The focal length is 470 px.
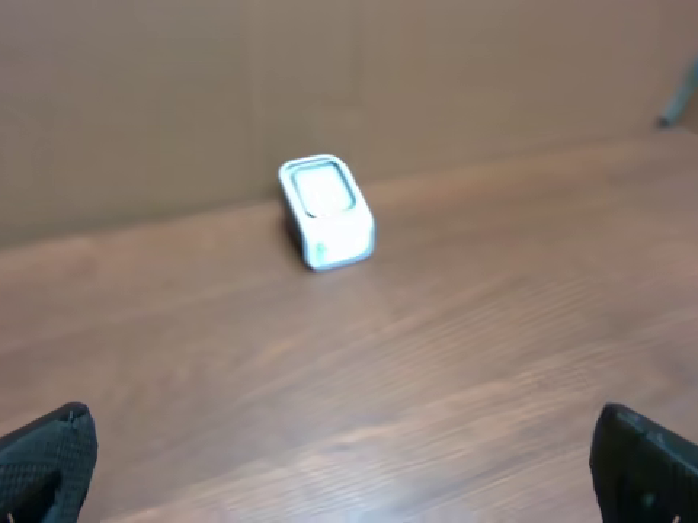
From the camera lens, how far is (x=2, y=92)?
48.7 centimetres

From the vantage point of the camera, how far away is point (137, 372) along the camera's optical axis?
0.471m

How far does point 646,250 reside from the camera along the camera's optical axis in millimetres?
678

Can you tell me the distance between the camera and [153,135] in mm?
579

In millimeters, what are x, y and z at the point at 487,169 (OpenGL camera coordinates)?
(232, 155, -800)

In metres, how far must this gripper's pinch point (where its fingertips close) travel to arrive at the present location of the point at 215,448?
0.374

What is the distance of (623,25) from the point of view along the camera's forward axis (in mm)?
744

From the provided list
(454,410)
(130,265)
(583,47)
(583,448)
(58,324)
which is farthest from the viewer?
(583,47)

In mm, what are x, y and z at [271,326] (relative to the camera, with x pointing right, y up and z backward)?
(-88, -72, -528)

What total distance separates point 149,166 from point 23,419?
1.071 ft

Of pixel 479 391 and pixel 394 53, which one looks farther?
pixel 394 53

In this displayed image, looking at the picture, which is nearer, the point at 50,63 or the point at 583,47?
the point at 50,63

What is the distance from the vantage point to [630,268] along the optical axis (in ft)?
2.131

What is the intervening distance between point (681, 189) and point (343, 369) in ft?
2.250

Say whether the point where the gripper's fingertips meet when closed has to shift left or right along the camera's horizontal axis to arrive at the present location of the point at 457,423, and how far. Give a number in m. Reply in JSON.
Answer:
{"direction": "right", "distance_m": 0.109}

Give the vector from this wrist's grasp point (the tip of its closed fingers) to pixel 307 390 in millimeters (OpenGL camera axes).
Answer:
(-38, -95, -379)

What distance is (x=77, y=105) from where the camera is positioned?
0.524 meters

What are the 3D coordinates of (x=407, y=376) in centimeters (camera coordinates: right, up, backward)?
(6.1, -12.1, -49.6)

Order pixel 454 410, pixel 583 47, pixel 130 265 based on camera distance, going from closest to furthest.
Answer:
pixel 454 410, pixel 130 265, pixel 583 47

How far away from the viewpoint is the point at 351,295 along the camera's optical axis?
0.571m

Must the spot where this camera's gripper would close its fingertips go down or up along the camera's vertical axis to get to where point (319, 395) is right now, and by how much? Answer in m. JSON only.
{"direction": "down", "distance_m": 0.100}

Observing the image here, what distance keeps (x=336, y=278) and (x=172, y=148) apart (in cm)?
26.9

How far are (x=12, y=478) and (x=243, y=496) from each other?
0.368 meters

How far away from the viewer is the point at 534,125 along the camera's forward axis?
817 millimetres

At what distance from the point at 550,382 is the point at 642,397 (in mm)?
96

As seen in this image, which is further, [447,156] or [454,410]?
[447,156]

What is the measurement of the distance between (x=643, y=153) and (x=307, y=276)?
701 millimetres
